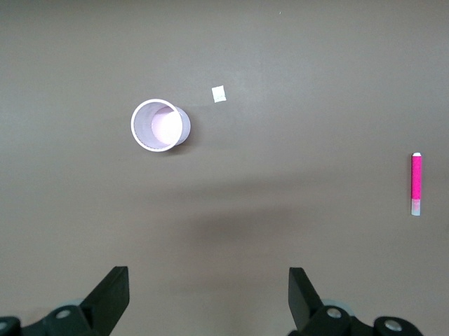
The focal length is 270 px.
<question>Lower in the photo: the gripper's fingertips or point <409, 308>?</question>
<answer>point <409, 308></answer>
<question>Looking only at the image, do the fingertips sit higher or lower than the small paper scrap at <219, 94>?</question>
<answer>lower</answer>
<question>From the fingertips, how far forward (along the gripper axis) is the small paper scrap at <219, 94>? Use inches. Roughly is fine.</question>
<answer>16in</answer>
